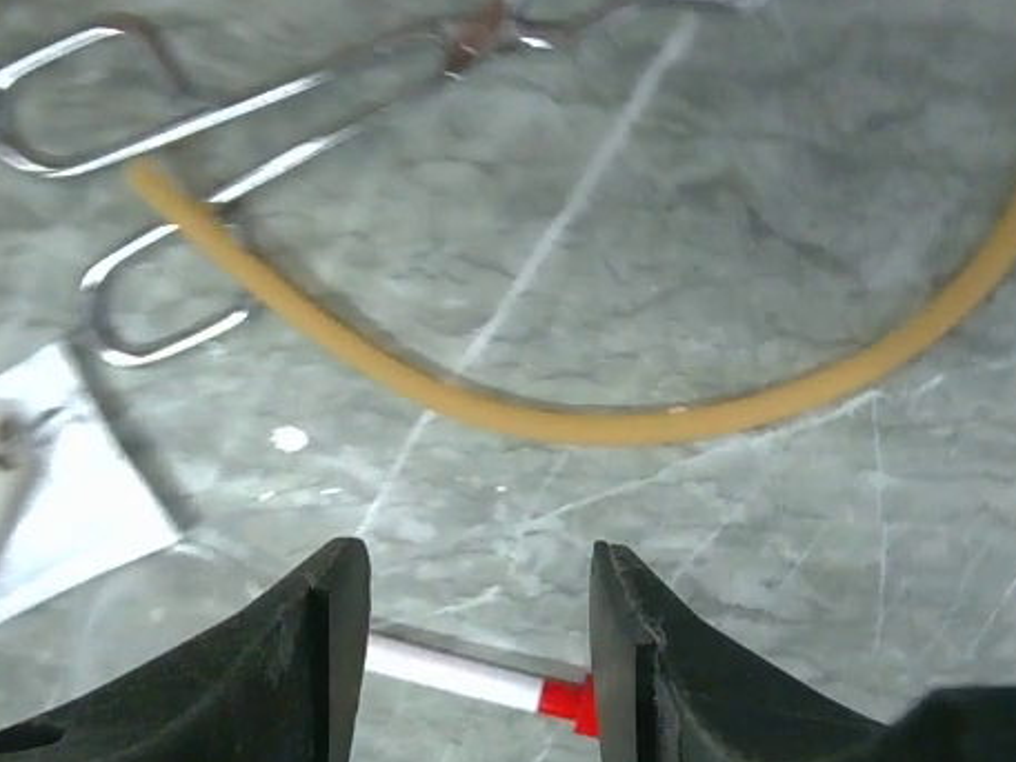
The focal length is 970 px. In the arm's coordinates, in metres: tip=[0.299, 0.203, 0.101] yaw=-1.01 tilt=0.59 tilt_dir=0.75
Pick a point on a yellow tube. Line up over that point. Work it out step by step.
Yellow tube: pixel (645, 427)
Where the gripper would land: (541, 416)
Gap right in the picture ≈ 0.026 m
Gap up in the picture ≈ -0.002 m
Picture right, in the arm's axes = (cos(yaw), sin(yaw)) = (cos(-1.01), sin(-1.01)) = (0.532, -0.847)
Picture up, in the arm's axes = (-sin(yaw), cos(yaw)) = (0.847, 0.532)
Move = gap right × picture right + gap up × picture up = 0.026 × (0.532, -0.847) + (-0.002) × (0.847, 0.532) = (0.012, -0.023) m
Goal = tip + move = (0.299, 0.203) + (0.012, -0.023) = (0.311, 0.180) m
Distance to move = √(0.012² + (-0.023)²) = 0.026 m
Lined up to begin with (within 0.02 m)? 0.026 ≥ 0.02, so no
